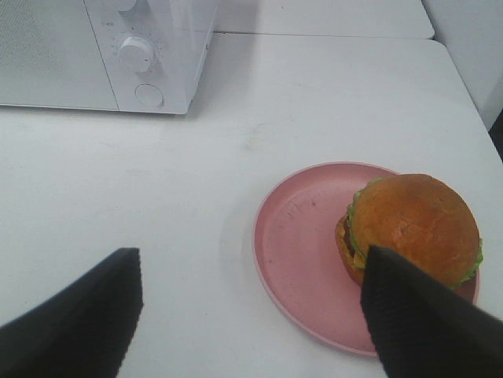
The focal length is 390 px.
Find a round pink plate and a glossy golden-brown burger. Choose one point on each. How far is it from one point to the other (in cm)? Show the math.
Round pink plate: pixel (302, 237), depth ~ 41.2 cm
Glossy golden-brown burger: pixel (413, 228), depth ~ 29.5 cm
Gap in the image plane ~ 7.1 cm
Depth gap = 41.2 - 29.5 = 11.7 cm
Distance = sqrt(gap in the image plane**2 + depth gap**2) = sqrt(7.1**2 + 11.7**2) = 13.7 cm
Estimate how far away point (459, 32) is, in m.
0.630
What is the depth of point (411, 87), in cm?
59.6
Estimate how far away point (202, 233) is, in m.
0.418
